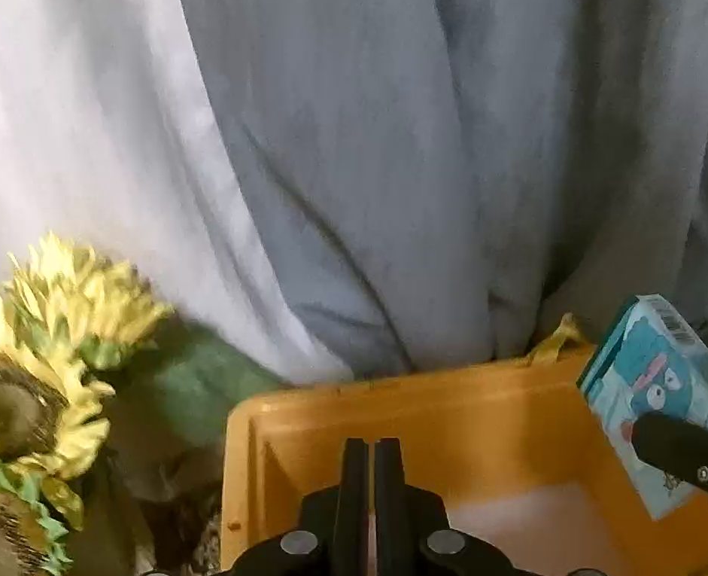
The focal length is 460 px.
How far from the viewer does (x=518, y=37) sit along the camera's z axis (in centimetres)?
22.1

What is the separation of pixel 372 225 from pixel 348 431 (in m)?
0.127

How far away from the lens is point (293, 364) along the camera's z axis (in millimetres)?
353

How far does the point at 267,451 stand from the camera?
261mm

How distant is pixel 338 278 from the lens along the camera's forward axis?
1.201ft

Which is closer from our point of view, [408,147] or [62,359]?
[62,359]

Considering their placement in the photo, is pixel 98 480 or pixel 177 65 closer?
pixel 98 480

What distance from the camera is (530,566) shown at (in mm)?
284

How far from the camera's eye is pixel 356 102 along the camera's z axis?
0.743ft

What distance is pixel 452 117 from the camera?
0.757ft

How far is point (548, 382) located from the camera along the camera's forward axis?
0.294m

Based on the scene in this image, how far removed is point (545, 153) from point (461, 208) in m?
0.075

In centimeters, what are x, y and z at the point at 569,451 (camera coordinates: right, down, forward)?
(17.5, 12.9, 32.8)

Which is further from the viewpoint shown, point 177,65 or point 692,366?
point 177,65

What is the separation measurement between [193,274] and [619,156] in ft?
0.916

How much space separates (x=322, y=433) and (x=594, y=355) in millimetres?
174

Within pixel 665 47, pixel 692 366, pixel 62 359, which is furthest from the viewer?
pixel 665 47

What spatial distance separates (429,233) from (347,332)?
15.6cm

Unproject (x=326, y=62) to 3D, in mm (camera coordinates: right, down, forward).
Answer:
(-15, -116, 218)

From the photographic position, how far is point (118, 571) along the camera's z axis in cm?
20.0

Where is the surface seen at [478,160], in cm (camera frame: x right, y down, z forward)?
(7.3, -7.7, 26.2)

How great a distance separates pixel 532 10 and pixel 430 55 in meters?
0.078

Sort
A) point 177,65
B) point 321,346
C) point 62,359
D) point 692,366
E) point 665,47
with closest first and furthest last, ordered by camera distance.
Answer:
point 692,366, point 62,359, point 665,47, point 177,65, point 321,346
